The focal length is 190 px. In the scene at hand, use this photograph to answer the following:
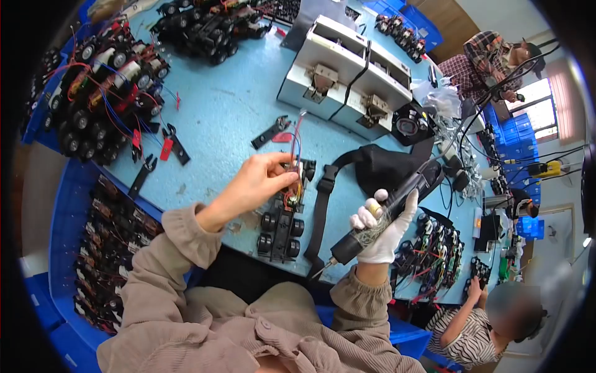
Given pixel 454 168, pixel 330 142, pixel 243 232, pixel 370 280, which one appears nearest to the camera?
pixel 370 280

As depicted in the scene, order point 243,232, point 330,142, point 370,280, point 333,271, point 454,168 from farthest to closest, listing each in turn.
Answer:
point 454,168 → point 330,142 → point 333,271 → point 243,232 → point 370,280

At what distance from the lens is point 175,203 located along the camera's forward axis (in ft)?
0.927

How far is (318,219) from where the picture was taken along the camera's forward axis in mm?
357

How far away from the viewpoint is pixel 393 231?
0.832ft

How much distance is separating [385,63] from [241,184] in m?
0.396

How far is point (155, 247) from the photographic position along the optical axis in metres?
0.197

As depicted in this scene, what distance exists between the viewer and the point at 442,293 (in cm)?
49.7

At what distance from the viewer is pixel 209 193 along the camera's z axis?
309mm

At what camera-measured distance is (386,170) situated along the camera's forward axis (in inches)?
14.45

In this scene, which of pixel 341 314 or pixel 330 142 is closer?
pixel 341 314

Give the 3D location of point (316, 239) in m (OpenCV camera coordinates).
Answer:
(0.021, 0.089, 0.338)

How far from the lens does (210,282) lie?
347 millimetres

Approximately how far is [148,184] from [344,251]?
352mm

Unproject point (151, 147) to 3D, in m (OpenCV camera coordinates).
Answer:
(-0.290, -0.080, 0.269)

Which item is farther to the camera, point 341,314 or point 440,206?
point 440,206

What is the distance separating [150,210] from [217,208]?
185 mm

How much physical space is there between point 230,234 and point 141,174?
0.679 feet

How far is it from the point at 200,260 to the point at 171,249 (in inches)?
1.75

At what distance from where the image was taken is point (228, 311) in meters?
0.299

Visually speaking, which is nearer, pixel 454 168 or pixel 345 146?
pixel 345 146

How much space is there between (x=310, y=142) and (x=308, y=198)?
0.116 meters

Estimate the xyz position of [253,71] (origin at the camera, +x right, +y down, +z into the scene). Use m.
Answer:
(-0.119, -0.273, 0.368)
